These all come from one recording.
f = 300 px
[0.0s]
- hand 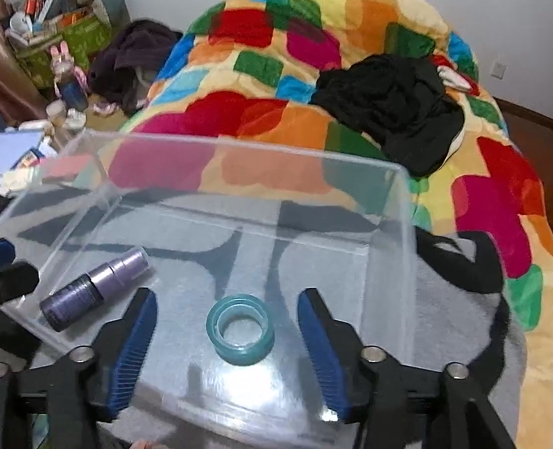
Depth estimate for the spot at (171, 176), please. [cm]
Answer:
23.0 cm
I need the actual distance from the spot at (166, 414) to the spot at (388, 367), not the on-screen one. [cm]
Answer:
14.1 cm
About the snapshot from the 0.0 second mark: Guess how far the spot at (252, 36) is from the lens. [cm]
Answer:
61.4 cm
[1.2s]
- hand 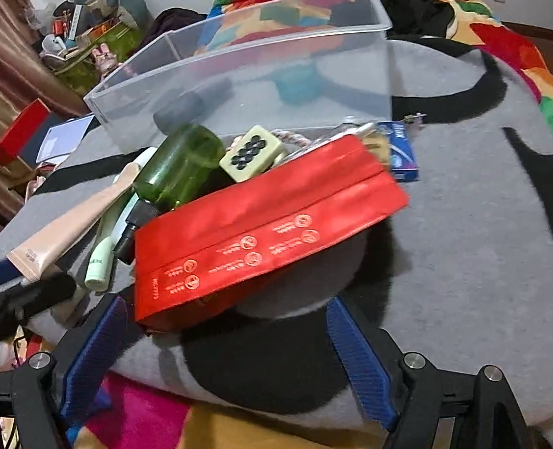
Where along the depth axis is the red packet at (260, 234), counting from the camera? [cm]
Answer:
12.4 cm
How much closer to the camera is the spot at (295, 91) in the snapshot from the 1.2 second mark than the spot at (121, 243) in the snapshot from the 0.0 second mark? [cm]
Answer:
4.0 cm
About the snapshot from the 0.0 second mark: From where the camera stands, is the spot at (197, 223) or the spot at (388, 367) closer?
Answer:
The spot at (388, 367)
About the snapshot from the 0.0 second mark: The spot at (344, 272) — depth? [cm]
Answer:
21.7 cm
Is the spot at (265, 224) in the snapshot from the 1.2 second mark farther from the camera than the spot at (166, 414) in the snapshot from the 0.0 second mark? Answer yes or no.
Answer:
No
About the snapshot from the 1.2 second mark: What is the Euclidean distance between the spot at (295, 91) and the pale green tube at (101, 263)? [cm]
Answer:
17.0 cm
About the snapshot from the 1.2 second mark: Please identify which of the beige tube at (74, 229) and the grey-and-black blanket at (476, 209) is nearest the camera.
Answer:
The grey-and-black blanket
